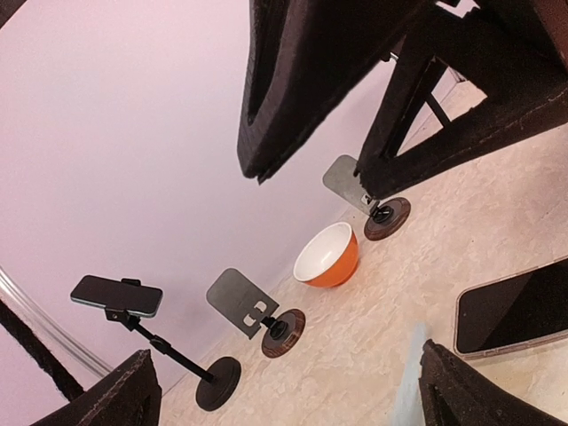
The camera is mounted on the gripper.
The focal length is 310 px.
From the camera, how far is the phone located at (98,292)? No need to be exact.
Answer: Depth: 17 inches.
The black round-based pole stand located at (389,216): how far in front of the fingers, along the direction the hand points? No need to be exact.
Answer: 15 inches in the pointing direction.
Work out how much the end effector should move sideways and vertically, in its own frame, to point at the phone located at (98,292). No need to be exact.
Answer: In the tool frame, pointing the fingers straight at the phone located at (98,292) calls for a shift of 12 inches to the left and 8 inches down.
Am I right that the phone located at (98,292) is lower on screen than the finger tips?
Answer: No.
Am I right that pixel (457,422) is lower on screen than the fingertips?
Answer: Yes.
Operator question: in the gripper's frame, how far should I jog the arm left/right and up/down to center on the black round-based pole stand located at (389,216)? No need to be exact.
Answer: The gripper should go 7 inches to the right and 5 inches down.
